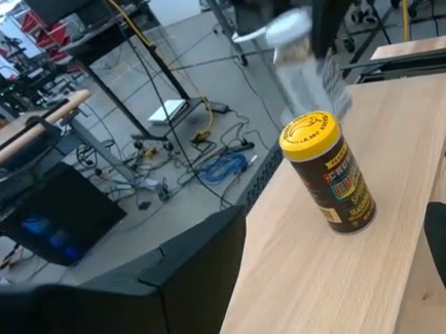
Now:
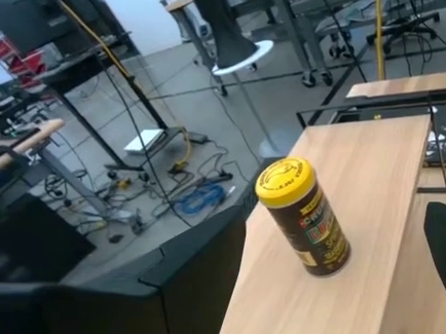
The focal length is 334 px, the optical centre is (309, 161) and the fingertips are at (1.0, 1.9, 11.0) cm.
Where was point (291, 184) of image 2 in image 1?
[316, 137]
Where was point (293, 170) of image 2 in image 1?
[318, 122]
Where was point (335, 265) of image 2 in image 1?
[360, 222]
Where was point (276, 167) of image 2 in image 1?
[301, 120]
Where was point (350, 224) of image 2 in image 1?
[375, 183]
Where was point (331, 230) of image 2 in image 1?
[356, 186]
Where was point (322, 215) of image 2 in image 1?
[347, 170]
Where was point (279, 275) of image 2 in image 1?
[303, 232]
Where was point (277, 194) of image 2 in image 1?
[302, 147]
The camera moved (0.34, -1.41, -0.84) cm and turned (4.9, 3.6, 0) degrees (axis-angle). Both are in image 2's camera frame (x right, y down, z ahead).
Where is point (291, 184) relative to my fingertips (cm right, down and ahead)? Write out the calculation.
Match in image 1: (316, 137)
Lens distortion: small
Without the rotation = (316, 137) rotated by (-4.9, -3.6, 0) degrees = (295, 166)
Shift in y = 166 - 184 = -18 px
Pixels from centre = 166 - 161 = 5 px
Depth = (focal length · move down - pixels from centre · move ahead) / shift = (334 · (-1.41) - 5 · (-0.84)) / (-18) = (-470.94 - (-4.2)) / (-18) = -466.74 / (-18) = 25.9 cm
Right of the camera = (x - centre x) · depth / focal length = (291 - 309) · 25.9 / 334 = -1.4 cm
Down from the camera = (y - centre y) · depth / focal length = (184 - 161) · 25.9 / 334 = 1.8 cm
From the fingertips = (right, down, depth) - fingertips = (-1.4, 1.8, 25.9) - (1.0, 1.9, 11.0) = (-2.4, -0.1, 14.9) cm
Between the fingers? no
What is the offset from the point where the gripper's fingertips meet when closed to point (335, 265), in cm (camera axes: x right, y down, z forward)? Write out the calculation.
Match in image 1: (360, 222)
Lens distortion: small, but the parallax is too slight for a reliable depth
Depth ≈ 30.2 cm
Right of the camera = (x - centre x) · depth / focal length = (335 - 309) · 30.2 / 334 = 2.4 cm
Down from the camera = (y - centre y) · depth / focal length = (265 - 161) · 30.2 / 334 = 9.4 cm
From the fingertips = (right, down, depth) - fingertips = (2.4, 9.4, 30.2) - (1.0, 1.9, 11.0) = (1.4, 7.5, 19.2) cm
Between the fingers? no
